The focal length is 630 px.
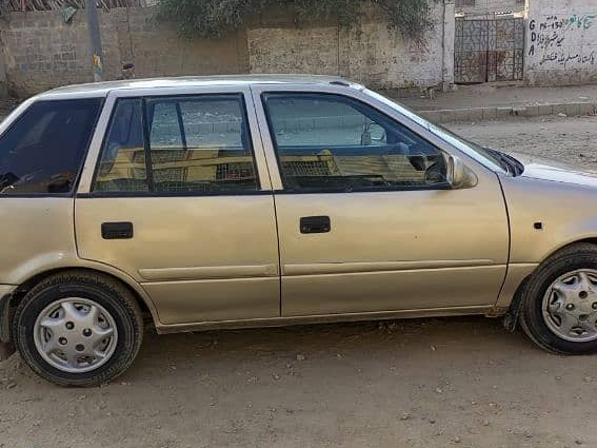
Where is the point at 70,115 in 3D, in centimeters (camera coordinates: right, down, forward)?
(-123, -59, 338)

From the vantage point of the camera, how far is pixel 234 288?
3.36 metres

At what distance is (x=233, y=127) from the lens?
341 cm

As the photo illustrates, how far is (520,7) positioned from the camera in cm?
3387

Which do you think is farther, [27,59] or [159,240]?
[27,59]

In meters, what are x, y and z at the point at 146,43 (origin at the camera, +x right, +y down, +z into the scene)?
(-4.03, -4.79, 16.58)

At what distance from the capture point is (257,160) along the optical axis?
131 inches

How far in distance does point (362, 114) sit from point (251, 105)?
63 centimetres

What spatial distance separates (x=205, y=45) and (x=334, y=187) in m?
14.3

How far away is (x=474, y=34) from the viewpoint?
19.5 m

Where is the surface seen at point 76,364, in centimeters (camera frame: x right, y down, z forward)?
(-122, 77, 347)

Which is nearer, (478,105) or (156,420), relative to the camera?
(156,420)

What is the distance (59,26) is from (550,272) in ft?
52.5

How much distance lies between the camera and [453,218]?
10.9 ft

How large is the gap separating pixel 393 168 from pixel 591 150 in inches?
304

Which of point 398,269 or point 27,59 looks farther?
point 27,59

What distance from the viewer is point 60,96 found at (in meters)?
3.43

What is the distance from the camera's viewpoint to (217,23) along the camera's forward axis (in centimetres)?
1519

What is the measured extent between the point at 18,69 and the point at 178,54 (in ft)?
14.2

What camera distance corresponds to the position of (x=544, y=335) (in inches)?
140

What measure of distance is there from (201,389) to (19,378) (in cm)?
110
